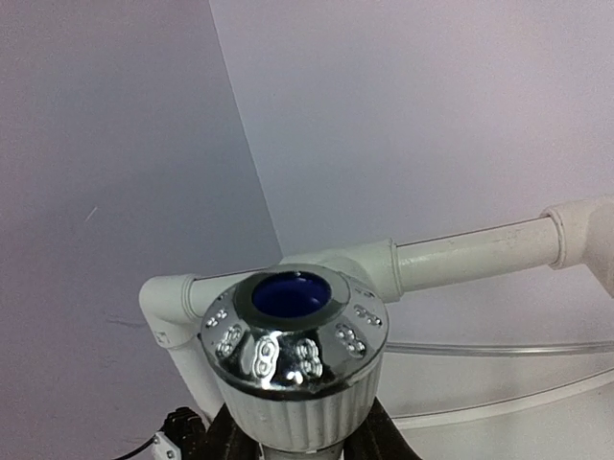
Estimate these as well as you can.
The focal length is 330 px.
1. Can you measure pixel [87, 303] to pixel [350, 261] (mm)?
~403 mm
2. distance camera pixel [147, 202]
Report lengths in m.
~0.482 m
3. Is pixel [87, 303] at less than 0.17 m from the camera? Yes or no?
no
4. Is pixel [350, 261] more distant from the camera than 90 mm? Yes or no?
yes
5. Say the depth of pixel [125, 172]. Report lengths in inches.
~17.8 in
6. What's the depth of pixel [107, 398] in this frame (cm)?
~38.7 cm
